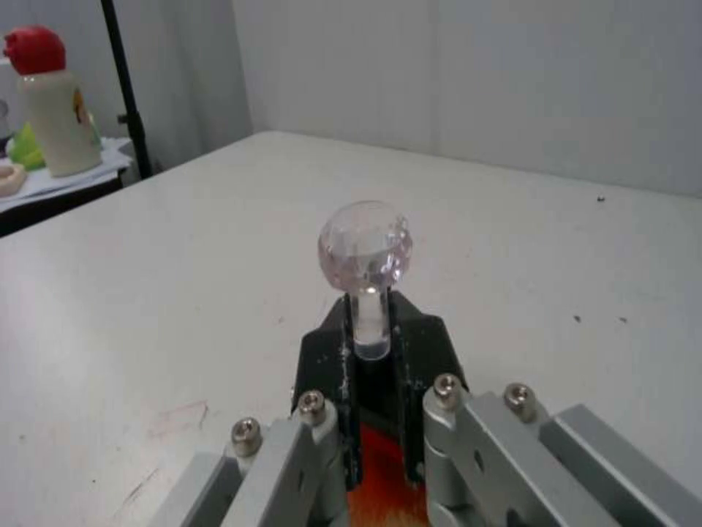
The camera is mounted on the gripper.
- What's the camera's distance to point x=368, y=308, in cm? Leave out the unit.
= 12
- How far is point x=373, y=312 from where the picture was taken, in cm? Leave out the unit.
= 12
